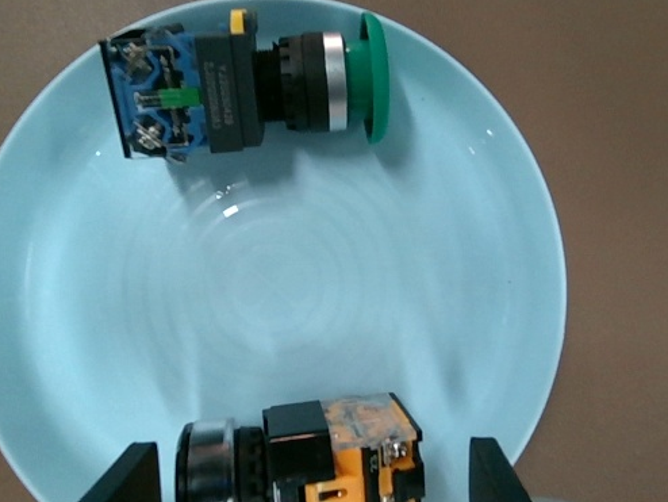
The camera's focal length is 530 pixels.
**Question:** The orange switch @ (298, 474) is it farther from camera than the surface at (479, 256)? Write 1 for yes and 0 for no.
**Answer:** 0

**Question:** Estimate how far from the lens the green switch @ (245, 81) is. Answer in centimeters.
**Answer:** ~14.8 centimeters.

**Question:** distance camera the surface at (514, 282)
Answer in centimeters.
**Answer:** ~17.3 centimeters.

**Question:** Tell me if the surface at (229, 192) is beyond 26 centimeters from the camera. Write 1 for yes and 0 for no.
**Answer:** 0

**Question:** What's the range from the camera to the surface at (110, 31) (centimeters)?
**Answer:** ~18.5 centimeters.

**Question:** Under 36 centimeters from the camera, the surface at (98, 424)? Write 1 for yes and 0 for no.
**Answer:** 1

